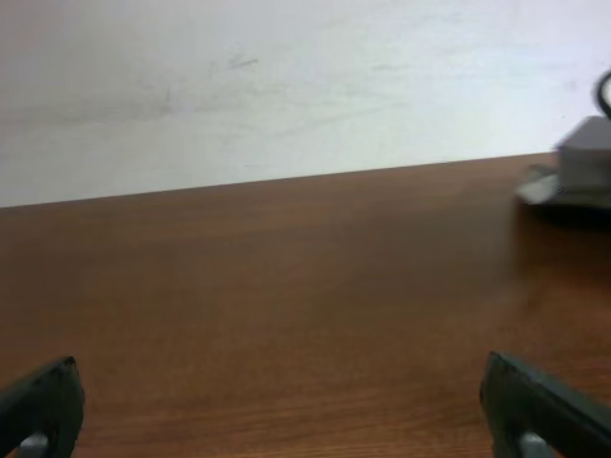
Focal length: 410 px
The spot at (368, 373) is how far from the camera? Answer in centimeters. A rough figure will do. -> 31 centimeters, roughly.
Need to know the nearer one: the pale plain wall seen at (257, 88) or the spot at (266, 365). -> The spot at (266, 365) sits closer.
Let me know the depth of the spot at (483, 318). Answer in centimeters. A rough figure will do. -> Roughly 35 centimeters from the viewpoint.
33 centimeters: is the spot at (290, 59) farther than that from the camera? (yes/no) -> yes
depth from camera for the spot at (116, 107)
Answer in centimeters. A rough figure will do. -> I'd say 56 centimeters.
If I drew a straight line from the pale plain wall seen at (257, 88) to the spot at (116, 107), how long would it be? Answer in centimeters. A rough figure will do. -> About 20 centimeters.
